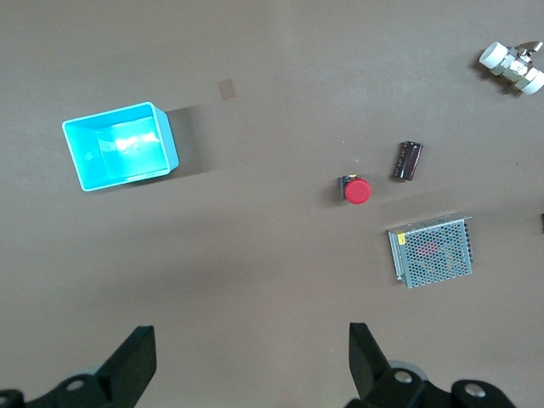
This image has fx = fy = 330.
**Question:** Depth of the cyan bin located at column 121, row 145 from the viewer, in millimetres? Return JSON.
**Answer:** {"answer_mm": 559}

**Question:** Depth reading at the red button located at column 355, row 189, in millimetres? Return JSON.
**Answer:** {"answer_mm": 491}

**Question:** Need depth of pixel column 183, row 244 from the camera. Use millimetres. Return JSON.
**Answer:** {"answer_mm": 592}

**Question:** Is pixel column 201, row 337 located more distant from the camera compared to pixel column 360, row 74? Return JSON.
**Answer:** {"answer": true}

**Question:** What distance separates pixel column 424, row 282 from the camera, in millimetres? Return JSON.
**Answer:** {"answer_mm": 560}

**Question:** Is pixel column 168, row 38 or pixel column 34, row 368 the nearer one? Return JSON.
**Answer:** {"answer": "pixel column 168, row 38"}

